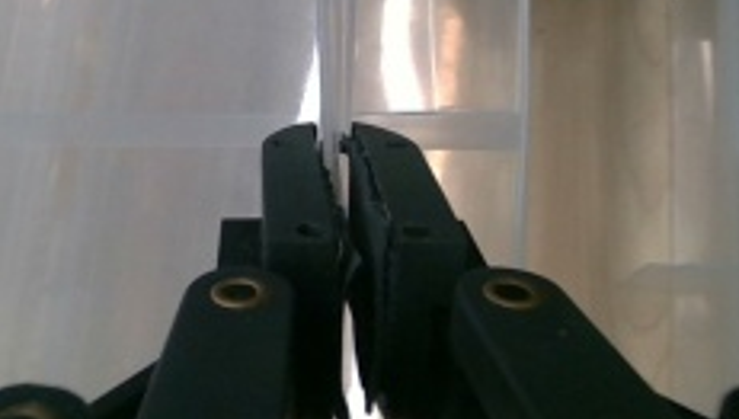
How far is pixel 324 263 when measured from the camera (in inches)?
3.30

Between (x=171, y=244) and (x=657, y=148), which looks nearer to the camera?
(x=171, y=244)

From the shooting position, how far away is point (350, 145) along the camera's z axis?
4.76 inches

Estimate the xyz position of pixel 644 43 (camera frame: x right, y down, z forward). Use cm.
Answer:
(10.4, -6.5, 27.9)

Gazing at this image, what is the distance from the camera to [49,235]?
195 mm

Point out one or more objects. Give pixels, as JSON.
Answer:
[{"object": "lid", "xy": [337, 1]}]

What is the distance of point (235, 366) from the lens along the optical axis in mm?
64

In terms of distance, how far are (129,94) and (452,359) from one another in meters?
0.142

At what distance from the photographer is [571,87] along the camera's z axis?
0.930 ft

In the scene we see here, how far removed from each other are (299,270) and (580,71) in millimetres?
228

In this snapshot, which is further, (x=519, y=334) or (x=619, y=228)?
(x=619, y=228)

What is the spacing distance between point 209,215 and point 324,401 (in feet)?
0.346

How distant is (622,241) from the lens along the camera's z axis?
271mm

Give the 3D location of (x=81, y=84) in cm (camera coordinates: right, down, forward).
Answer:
(-8.6, -3.7, 19.5)

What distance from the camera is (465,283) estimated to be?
7.9 cm

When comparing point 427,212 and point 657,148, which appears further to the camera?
point 657,148

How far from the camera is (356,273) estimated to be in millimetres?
98
